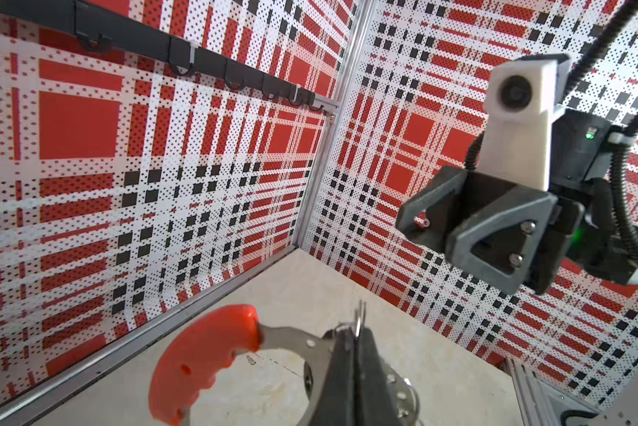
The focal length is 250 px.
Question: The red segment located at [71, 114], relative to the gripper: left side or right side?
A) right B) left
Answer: B)

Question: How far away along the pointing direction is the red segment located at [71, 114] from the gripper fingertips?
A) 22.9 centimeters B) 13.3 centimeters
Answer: A)

